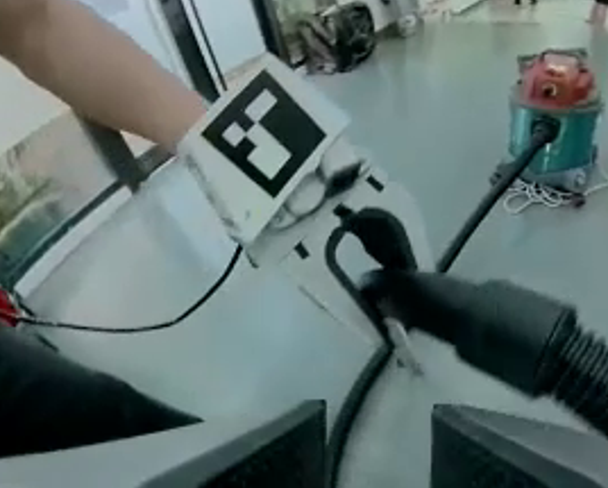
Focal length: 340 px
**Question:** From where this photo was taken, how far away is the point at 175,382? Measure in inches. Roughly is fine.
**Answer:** Approximately 39 in.

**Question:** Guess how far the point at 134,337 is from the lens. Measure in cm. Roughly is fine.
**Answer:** It's 121 cm away.

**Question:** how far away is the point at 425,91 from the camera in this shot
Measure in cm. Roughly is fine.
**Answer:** Roughly 204 cm.

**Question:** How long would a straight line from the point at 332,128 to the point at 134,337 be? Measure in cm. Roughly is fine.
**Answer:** roughly 127 cm

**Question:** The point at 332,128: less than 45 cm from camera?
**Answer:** yes

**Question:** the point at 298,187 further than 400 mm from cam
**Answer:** no

